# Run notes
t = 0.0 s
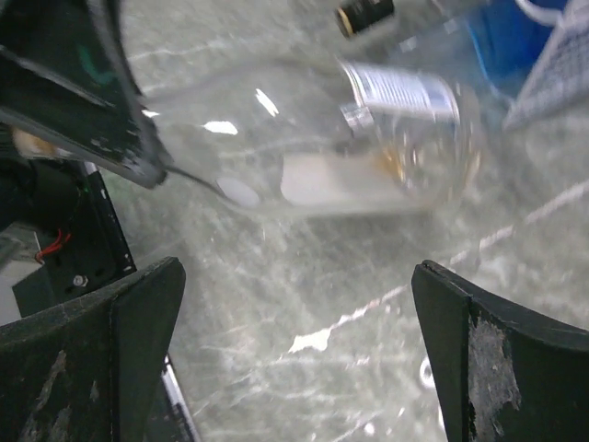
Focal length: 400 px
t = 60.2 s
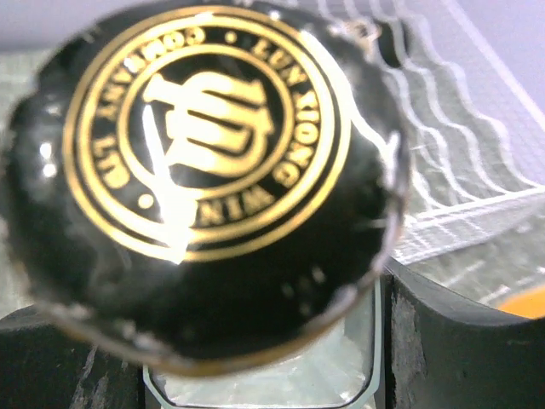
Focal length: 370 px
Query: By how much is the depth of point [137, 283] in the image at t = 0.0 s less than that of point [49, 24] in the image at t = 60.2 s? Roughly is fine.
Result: 15 in
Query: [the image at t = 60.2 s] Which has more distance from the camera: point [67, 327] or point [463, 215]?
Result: Point [463, 215]
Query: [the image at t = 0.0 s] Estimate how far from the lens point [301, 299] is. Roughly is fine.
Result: 14 in
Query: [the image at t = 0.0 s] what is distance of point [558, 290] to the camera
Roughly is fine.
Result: 12 in
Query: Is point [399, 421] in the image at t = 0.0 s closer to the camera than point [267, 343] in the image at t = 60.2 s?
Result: No
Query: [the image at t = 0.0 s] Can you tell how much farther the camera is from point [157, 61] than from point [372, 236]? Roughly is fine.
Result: 4 in
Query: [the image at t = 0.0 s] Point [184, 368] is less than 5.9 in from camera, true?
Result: No
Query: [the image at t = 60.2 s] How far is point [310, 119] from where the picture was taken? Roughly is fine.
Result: 3 in
